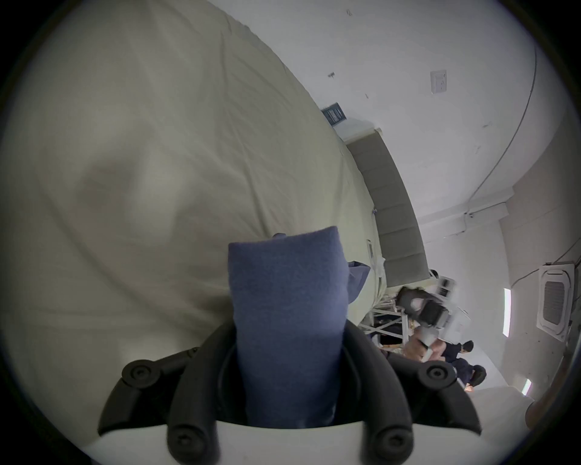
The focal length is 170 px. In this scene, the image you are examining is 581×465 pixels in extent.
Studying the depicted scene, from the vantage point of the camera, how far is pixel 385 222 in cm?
98.7

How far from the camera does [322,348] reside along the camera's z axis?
0.219 ft

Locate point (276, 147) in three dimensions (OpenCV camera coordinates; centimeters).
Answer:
(-2.2, -12.9, 23.9)

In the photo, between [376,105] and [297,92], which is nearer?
[297,92]

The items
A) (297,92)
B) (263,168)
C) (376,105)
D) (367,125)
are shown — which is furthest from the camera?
(367,125)

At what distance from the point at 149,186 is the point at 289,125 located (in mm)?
307

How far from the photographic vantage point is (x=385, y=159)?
40.67 inches

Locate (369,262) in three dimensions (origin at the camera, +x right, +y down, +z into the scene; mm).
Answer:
(350, 131, 704)

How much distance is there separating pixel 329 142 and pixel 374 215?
58.6 centimetres

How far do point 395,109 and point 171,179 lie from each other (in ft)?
5.015

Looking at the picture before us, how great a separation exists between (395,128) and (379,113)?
0.273 metres

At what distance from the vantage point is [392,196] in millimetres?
981

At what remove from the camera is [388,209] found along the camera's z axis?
38.85 inches

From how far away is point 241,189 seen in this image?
0.525 feet

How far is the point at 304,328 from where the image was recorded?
0.223 feet

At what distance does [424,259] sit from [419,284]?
0.505 feet

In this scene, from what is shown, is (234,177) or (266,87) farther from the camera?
(266,87)

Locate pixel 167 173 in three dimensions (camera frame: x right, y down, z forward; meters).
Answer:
(-0.086, -0.041, 0.095)

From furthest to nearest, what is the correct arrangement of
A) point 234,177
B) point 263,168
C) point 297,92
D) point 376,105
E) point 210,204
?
point 376,105, point 297,92, point 263,168, point 234,177, point 210,204

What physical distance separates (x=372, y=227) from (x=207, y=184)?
0.949 metres

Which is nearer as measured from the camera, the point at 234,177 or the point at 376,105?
the point at 234,177

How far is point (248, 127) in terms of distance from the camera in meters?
0.190

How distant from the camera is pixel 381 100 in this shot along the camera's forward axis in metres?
0.871
